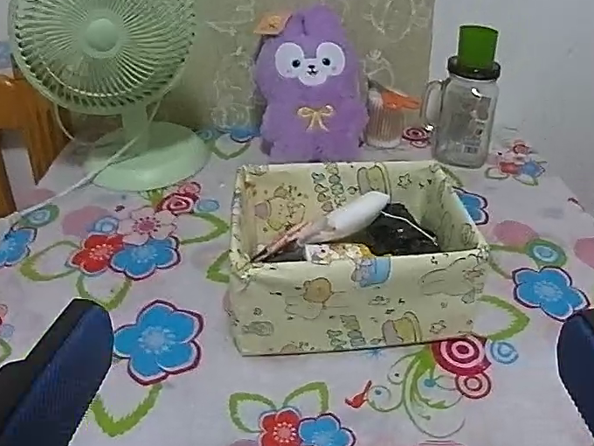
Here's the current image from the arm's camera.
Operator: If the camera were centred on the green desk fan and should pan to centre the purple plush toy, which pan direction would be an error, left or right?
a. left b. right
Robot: a.
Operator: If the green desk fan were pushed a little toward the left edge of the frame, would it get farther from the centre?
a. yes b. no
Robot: a.
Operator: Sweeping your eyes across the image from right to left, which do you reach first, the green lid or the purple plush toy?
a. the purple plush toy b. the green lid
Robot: b.
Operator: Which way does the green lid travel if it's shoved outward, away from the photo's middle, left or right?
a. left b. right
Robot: b.
